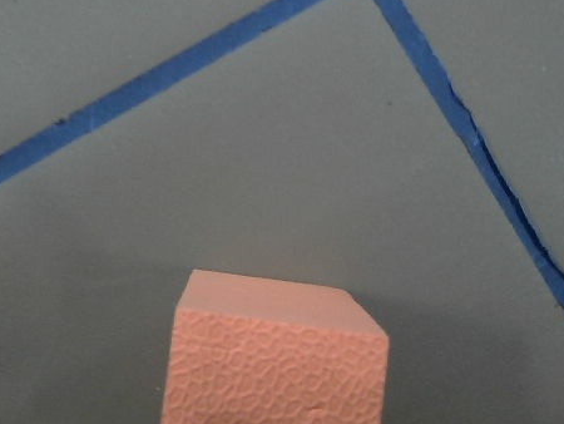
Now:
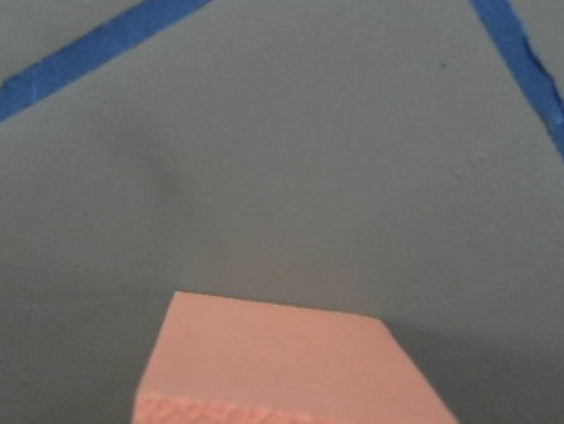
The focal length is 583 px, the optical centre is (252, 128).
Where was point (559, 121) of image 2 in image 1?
[475, 143]
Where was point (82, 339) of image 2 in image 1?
[124, 306]
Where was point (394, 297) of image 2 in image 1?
[356, 274]
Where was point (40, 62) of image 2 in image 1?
[97, 101]
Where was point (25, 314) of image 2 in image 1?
[82, 287]
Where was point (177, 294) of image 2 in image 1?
[195, 271]
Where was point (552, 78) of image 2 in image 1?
[469, 112]
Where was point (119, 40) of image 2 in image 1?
[154, 85]
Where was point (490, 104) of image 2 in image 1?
[424, 131]
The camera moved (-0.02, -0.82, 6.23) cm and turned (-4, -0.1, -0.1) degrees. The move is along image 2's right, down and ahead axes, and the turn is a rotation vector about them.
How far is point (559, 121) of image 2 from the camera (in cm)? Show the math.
Match in image 1: (475, 143)
Lens distortion: small
With the camera's turn undone = (475, 143) rotated by (4, 0.1, 0.1) degrees = (476, 103)
Shift in x = 476 - 559 = -83 px
Pixels from centre = 476 - 252 = 224 px
Depth = (focal length * move right - pixels from centre * move ahead) / shift = (583 * (-0.02) - 224 * 6.23) / (-83) = (-11.66 - 1395.52) / (-83) = -1407.18 / (-83) = 17.0 cm
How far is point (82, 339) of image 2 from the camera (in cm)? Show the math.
Match in image 1: (124, 306)
Lens distortion: small
With the camera's turn undone = (124, 306) rotated by (4, 0.1, 0.1) degrees = (127, 262)
Shift in y = 262 - 339 = -77 px
Pixels from centre = 262 - 128 = 134 px
Depth = (focal length * move down - pixels from centre * move ahead) / shift = (583 * (-0.82) - 134 * 6.23) / (-77) = (-478.06 - 834.82) / (-77) = -1312.88 / (-77) = 17.1 cm
